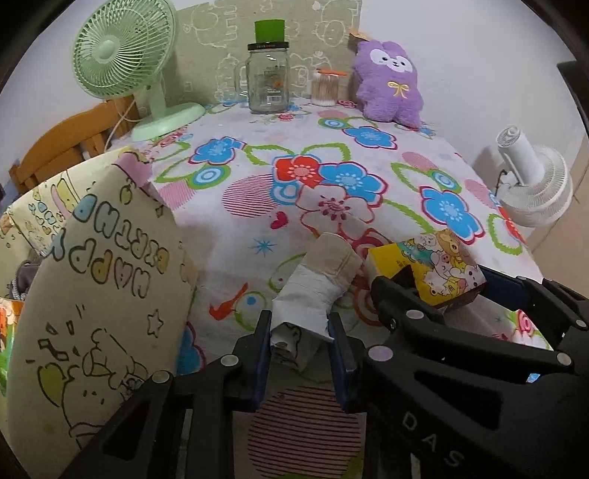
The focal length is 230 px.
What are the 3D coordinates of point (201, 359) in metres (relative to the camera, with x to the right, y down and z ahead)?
(-0.053, 0.067, 0.110)

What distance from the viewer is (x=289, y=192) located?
208mm

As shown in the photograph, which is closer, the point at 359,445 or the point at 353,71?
the point at 359,445

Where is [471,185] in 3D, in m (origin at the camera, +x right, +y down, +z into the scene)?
(0.244, -0.081, 0.243)

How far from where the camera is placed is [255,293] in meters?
0.140

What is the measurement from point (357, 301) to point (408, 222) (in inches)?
3.78

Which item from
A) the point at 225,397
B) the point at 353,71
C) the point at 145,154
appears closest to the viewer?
the point at 225,397

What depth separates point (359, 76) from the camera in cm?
36.6

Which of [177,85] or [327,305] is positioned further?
[177,85]

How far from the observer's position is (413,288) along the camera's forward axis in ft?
0.365

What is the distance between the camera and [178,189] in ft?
0.718

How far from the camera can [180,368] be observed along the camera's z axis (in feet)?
0.345

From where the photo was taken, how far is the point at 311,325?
0.100 metres

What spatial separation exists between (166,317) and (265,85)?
0.387 meters

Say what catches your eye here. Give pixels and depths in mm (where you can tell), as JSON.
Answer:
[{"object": "beige band", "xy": [318, 285]}, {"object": "green desk fan", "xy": [120, 58]}, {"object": "green lid", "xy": [270, 31]}, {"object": "wooden chair", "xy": [64, 144]}, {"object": "pack", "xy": [437, 267], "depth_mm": 117}, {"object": "cotton-swab tub", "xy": [325, 88], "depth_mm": 390}]

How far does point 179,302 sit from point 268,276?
0.197 feet

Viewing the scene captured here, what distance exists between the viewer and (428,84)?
40.6 cm

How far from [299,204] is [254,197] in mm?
42
